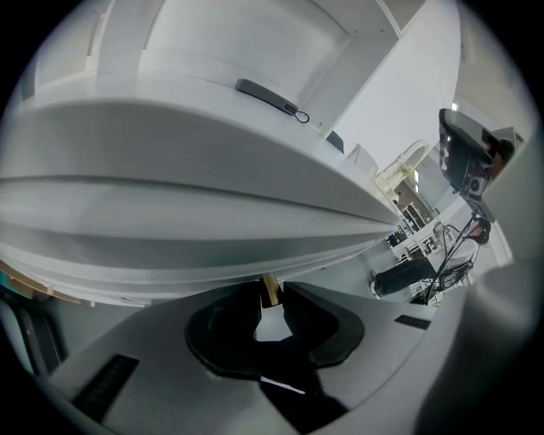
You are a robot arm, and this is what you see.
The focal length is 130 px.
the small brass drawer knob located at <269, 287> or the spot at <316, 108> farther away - the spot at <316, 108>
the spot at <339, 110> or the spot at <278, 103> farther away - the spot at <339, 110>
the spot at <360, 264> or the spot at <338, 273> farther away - the spot at <360, 264>
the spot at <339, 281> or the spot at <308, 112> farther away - the spot at <339, 281>
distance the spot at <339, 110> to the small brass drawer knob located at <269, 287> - 21.9 in
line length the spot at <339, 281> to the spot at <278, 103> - 53.8 in
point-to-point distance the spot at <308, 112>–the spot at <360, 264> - 67.4 in
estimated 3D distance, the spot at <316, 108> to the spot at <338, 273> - 51.8 in
